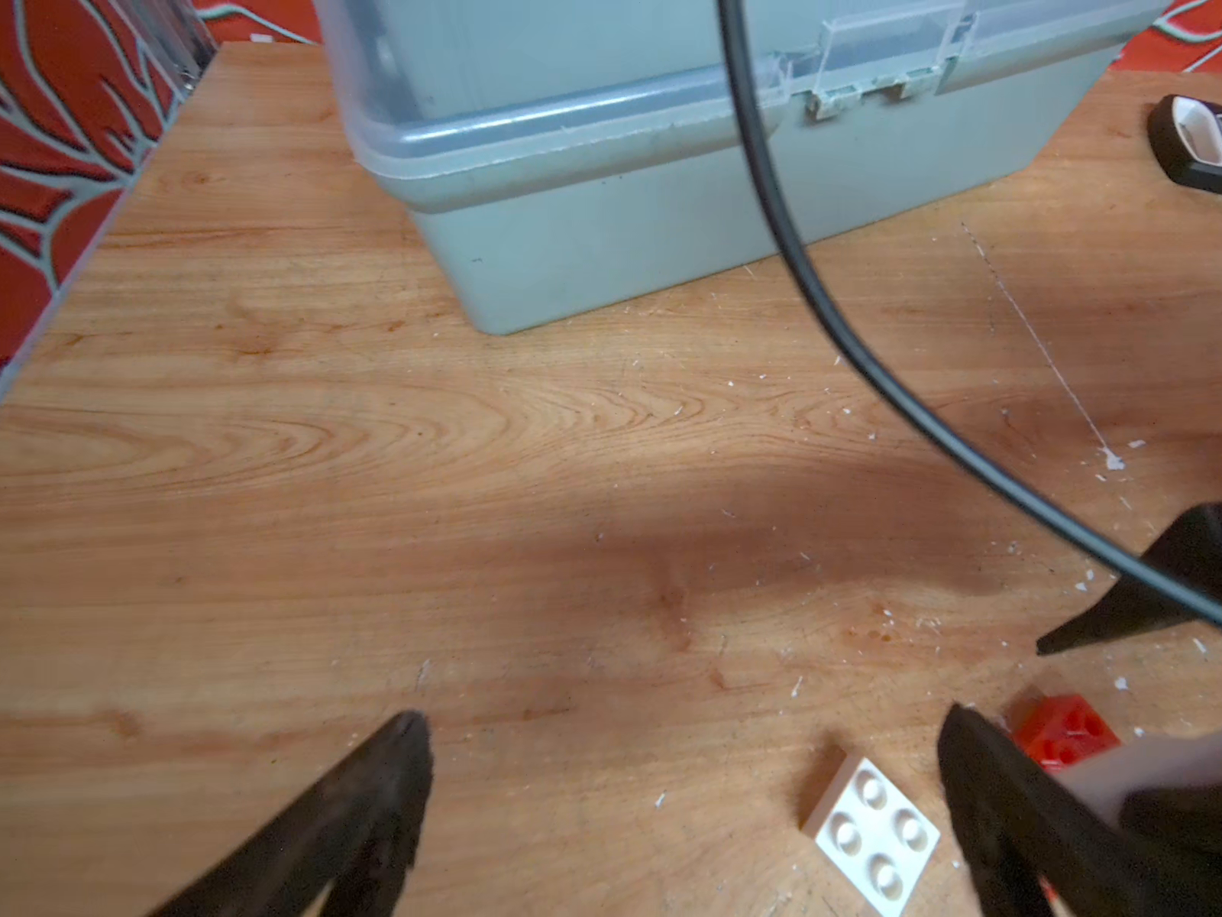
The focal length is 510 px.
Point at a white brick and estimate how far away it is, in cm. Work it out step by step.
Pixel: (873, 833)
Endpoints: (840, 870), (910, 801)
Size in pixels = sqrt((910 - 840)^2 + (870 - 801)^2) = 98 px
True size: about 3.3 cm
Depth = focal length * true size / size in pixels = 510 * 3.3 / 98 = 17.2 cm
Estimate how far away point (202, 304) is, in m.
0.29
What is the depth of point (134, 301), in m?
0.28
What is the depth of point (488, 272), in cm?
23.5
